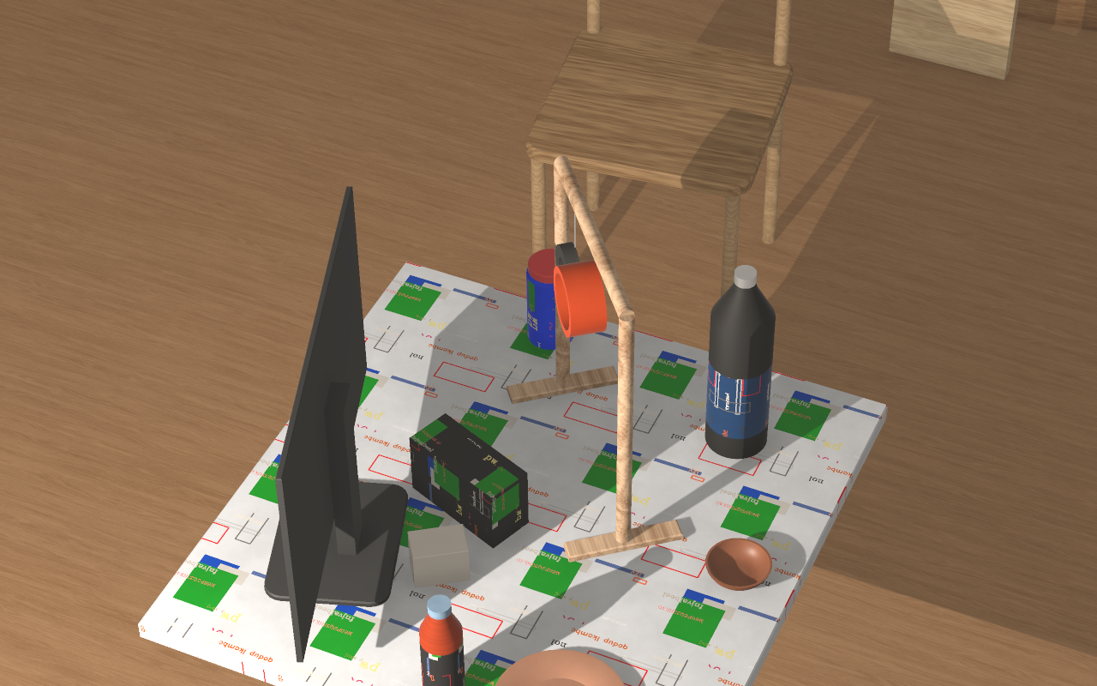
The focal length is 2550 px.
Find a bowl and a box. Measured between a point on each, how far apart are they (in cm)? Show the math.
Bowl: at (738, 563), depth ≈ 342.9 cm
Box: at (439, 556), depth ≈ 337.3 cm
Offset across the image ≈ 40.0 cm
Depth offset = 342.9 - 337.3 = 5.6 cm
Total distance = √(offset across the image² + depth offset²) = √(40.0² + 5.6²) = 40.4 cm
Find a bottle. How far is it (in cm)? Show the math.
Position in the image: (740, 369)
Opposite edges: (708, 360), (771, 363)
Apparent span = √((771 - 708)² + (363 - 360)²) = 63 px
Physical span ≈ 8.5 cm
Distance from the camera = focal length × physical span / apparent span = 2550 × 8.5 / 63 = 344.0 cm
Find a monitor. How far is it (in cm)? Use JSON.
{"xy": [320, 466], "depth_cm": 326.7}
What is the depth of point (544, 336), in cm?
371.8
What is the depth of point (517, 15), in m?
5.89
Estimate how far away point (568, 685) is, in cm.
327.9
